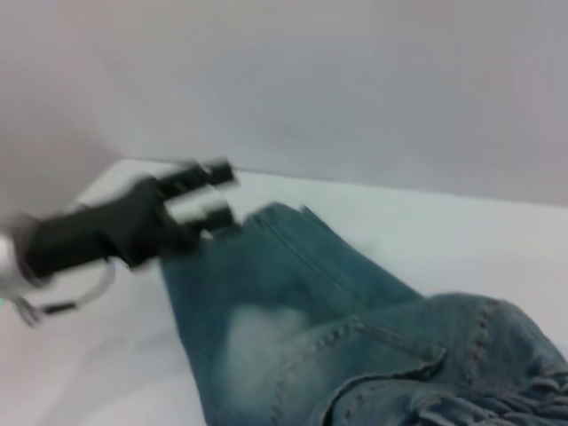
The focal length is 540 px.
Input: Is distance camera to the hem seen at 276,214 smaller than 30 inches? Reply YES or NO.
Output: YES
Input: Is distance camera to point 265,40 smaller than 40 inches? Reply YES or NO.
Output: YES
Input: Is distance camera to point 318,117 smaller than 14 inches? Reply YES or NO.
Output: NO
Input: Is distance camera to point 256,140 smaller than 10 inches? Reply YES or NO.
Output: NO
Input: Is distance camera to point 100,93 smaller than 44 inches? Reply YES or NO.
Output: YES
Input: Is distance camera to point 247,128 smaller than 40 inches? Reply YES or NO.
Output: YES
